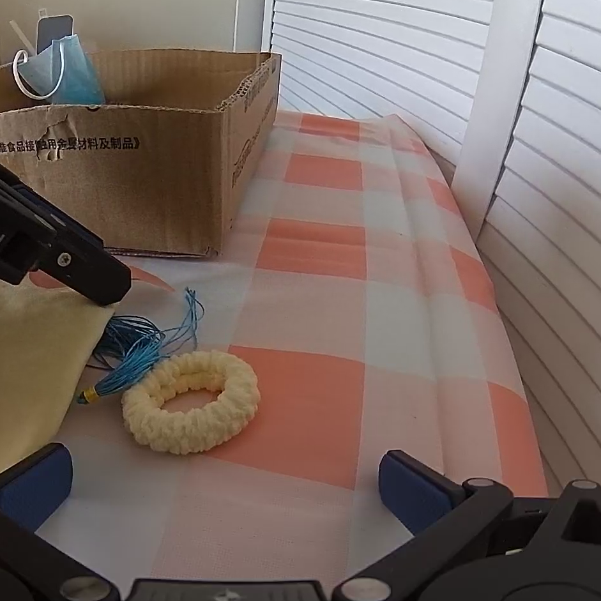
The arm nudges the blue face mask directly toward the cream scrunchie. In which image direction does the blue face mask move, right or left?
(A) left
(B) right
B
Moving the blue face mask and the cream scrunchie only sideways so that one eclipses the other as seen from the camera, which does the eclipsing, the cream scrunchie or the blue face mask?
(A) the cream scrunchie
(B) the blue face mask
A
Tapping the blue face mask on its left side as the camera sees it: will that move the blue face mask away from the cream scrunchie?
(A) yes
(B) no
B
